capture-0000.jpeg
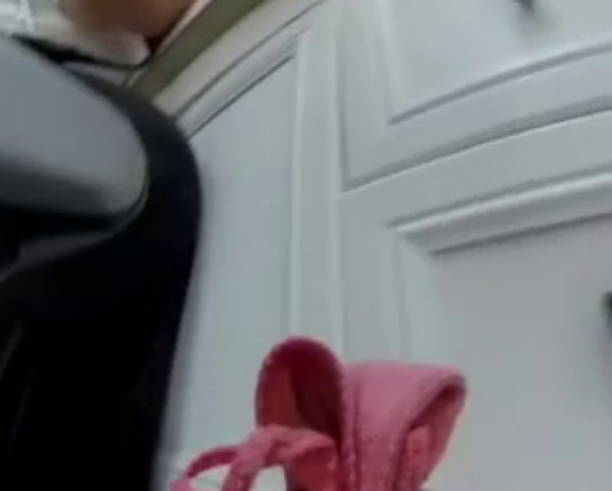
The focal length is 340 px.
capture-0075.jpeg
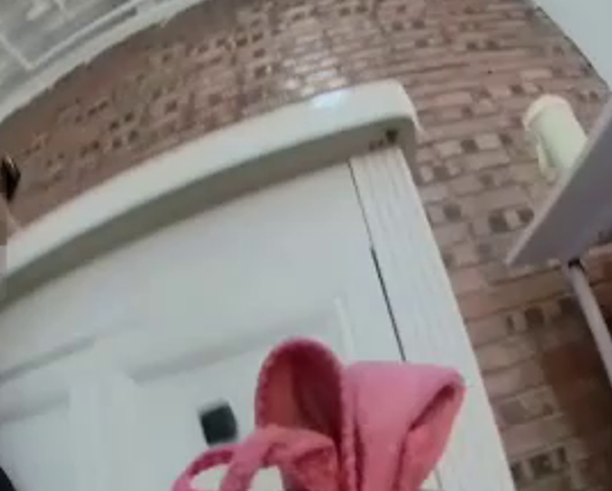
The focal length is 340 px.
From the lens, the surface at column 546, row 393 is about 58.5 cm away.
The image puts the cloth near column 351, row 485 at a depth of 8.1 cm.
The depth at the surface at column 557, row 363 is 60.6 cm.
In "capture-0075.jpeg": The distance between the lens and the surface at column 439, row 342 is 23.4 cm.
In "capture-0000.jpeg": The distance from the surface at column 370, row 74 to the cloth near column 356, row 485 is 23.5 cm.
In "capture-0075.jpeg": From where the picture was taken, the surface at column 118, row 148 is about 131.1 cm away.
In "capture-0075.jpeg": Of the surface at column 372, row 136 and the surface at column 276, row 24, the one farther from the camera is the surface at column 276, row 24.
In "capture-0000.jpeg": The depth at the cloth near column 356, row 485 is 8.0 cm.
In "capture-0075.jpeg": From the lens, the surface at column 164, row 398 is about 28.3 cm away.
